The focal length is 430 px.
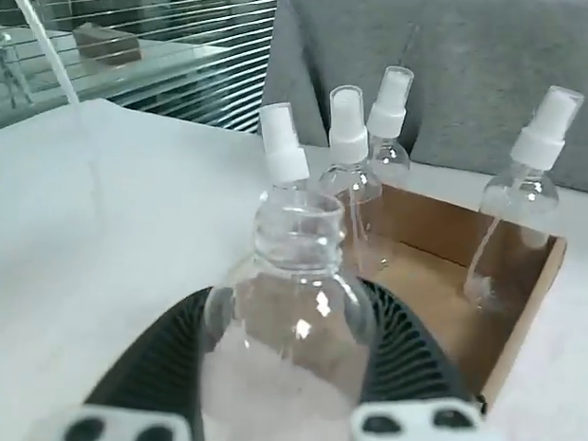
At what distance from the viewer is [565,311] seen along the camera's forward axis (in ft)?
0.968

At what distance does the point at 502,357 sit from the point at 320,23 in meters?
0.378

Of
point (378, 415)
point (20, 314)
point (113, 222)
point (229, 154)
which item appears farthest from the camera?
point (229, 154)

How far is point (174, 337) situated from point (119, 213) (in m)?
0.340

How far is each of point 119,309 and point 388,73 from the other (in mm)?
244

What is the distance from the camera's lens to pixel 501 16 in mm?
361

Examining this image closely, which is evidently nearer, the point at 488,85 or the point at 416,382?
the point at 416,382

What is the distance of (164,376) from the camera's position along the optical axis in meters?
0.088

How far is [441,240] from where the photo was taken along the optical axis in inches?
13.51

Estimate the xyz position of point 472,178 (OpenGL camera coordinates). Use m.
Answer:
(0.192, 0.045, -0.458)

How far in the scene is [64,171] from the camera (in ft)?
1.618

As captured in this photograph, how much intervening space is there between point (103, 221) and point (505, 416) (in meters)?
0.352

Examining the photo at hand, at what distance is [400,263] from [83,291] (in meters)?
0.242

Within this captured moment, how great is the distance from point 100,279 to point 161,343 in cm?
26.3

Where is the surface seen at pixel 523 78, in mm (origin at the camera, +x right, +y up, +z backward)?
(206, 128, -384)

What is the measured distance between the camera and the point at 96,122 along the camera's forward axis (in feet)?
2.054

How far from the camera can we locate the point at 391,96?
277 mm

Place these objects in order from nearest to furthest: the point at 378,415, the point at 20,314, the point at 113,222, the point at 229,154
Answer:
the point at 378,415, the point at 20,314, the point at 113,222, the point at 229,154

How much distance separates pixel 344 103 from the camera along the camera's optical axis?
23.1 centimetres

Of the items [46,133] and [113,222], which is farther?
[46,133]

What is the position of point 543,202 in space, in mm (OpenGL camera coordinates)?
(148, 11, -251)

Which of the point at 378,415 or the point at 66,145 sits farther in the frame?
the point at 66,145

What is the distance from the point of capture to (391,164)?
310 millimetres
